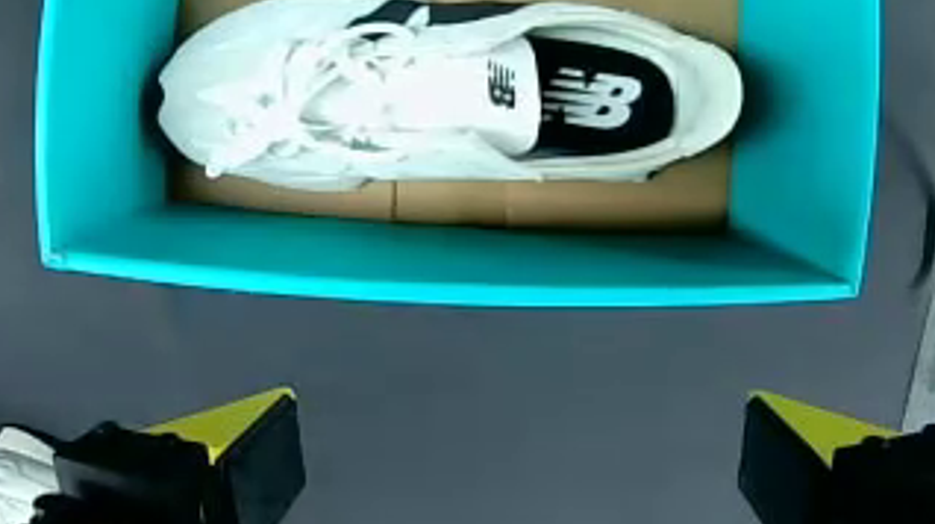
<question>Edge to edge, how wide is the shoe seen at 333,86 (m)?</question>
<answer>0.079</answer>
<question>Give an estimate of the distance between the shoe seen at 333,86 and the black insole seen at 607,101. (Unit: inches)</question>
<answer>5.5</answer>
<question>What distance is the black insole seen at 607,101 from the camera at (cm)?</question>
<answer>31.8</answer>
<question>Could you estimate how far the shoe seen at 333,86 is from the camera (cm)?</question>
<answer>26.5</answer>
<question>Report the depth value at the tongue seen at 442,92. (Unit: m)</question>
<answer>0.265</answer>
